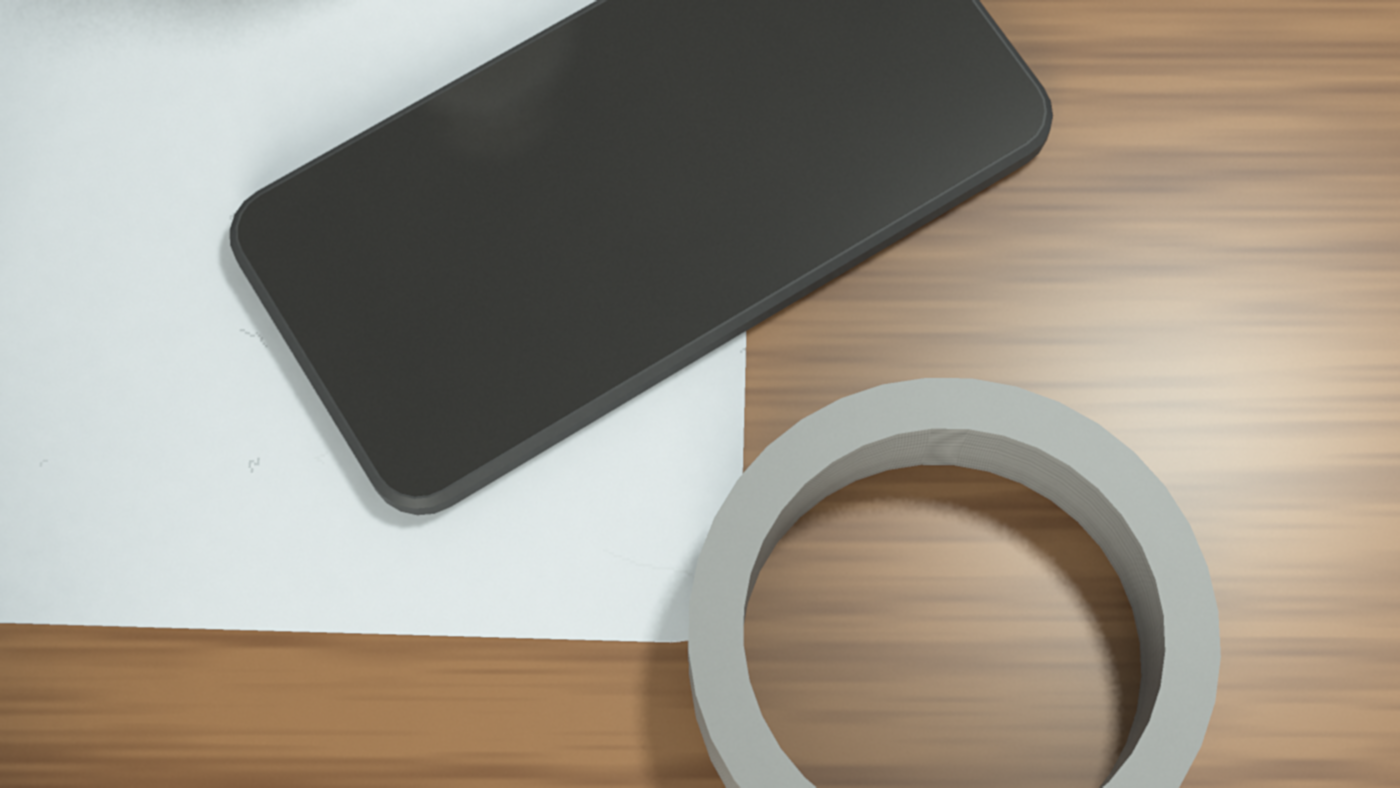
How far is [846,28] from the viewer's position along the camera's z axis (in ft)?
1.551

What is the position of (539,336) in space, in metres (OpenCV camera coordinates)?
(-0.031, -0.011, 0.452)

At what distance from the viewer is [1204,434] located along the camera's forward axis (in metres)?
0.455

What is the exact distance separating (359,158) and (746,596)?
4.75 inches

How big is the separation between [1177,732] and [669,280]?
0.130 metres

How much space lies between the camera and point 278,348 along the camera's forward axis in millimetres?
460

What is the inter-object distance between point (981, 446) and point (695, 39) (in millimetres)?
104

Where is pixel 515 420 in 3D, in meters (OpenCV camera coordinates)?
(-0.035, 0.005, 0.447)

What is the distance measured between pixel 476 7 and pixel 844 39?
0.253 ft

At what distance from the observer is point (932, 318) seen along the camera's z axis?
0.463 m

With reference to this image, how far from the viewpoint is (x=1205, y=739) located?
43.7cm

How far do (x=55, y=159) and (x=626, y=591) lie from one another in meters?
0.148

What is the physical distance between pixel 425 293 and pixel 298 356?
27 mm

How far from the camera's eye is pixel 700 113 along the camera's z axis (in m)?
0.467

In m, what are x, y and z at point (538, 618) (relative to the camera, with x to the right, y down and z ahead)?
(-0.031, 0.043, 0.444)

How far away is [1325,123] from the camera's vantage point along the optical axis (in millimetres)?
476

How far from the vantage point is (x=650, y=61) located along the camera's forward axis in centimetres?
47.1

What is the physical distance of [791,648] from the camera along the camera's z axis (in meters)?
0.442
